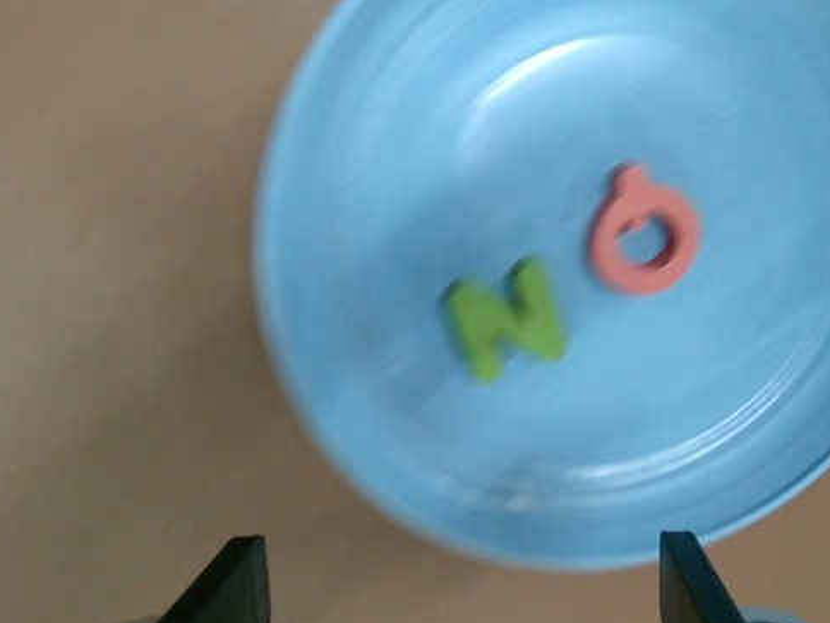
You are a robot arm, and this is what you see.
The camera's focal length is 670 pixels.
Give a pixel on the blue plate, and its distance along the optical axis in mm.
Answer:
column 384, row 148, 178 mm
